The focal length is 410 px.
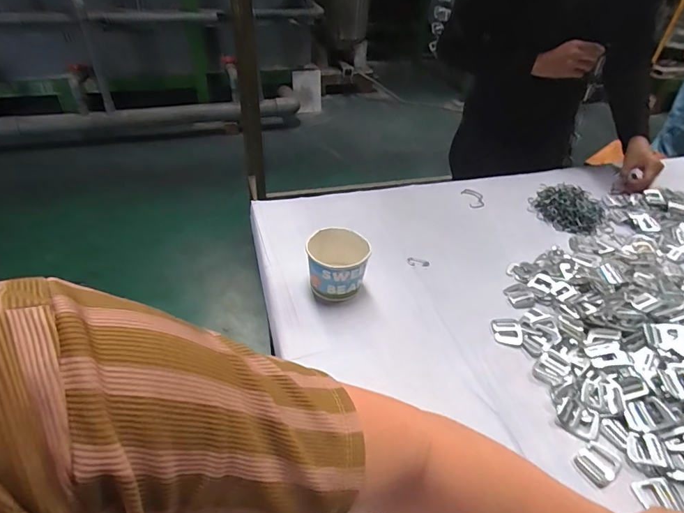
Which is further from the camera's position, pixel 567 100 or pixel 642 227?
pixel 567 100

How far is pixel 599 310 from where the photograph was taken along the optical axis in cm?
58.3

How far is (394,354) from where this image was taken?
0.542 meters

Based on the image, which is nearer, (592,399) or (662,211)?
(592,399)

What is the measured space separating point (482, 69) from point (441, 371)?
2.937 feet

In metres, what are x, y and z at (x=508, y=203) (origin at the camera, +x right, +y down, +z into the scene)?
(0.344, -0.109, 0.854)

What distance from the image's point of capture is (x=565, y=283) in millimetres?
635

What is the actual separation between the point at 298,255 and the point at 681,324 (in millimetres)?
540

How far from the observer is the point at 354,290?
24.12 inches

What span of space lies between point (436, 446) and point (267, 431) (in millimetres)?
127

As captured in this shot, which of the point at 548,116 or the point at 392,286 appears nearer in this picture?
the point at 392,286

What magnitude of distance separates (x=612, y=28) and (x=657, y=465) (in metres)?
1.007

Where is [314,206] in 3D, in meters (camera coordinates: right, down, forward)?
(-0.053, -0.098, 0.808)

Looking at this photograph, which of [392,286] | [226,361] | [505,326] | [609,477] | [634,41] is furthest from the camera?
[634,41]

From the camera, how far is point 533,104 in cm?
115.9

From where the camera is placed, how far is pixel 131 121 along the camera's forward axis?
2.511 m

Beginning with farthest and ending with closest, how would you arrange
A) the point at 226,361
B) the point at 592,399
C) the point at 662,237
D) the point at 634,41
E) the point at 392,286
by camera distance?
the point at 634,41, the point at 662,237, the point at 392,286, the point at 592,399, the point at 226,361

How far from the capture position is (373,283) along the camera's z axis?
644 millimetres

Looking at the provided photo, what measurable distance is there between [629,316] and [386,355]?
338 millimetres

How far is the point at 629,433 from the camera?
466mm

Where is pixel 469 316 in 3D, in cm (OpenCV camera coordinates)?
(18.8, 8.9, 60.6)

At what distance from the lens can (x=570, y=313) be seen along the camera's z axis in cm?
59.5

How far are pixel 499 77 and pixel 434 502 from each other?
1.123m
